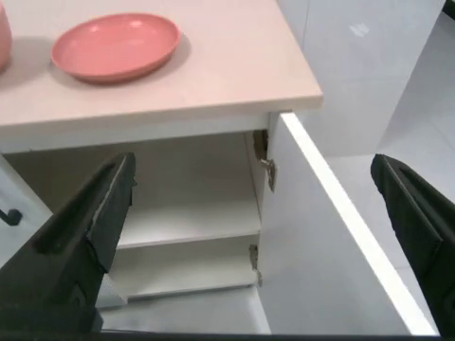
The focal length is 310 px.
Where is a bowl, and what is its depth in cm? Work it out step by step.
Position in the image: (118, 45)
Endpoints: (52, 56), (179, 40)
Apparent span = √((179 - 52)² + (56 - 40)²) = 128 px
Physical span ≈ 16.6 cm
Distance from the camera = focal length × physical span / apparent span = 310 × 16.6 / 128 = 40.2 cm
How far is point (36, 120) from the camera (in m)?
0.34
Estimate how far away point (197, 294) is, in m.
0.94
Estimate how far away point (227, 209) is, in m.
0.68
